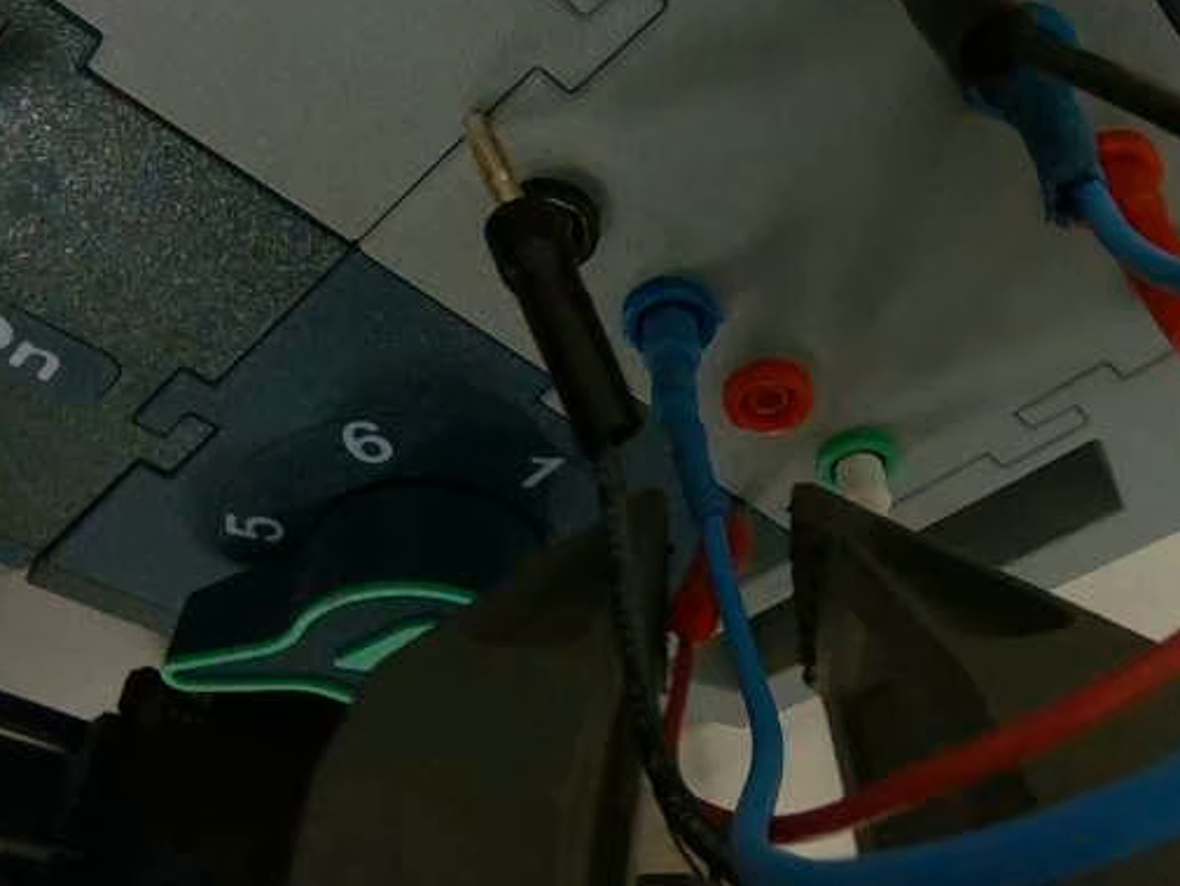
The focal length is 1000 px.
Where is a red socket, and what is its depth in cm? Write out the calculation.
Pixel: (769, 396)
Opposite edges: (723, 396), (814, 396)
Size in the image = 814 − 723 = 91 px
True size ≈ 1.4 cm
Distance = focal length × true size ÷ size in the image = 1000 × 1.4 ÷ 91 = 15.4 cm
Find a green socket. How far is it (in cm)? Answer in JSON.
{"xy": [837, 452], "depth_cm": 16.2}
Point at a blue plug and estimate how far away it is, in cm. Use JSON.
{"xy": [669, 314], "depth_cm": 13.9}
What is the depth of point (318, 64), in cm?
11.5
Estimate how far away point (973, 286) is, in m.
0.141
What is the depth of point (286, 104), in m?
0.118
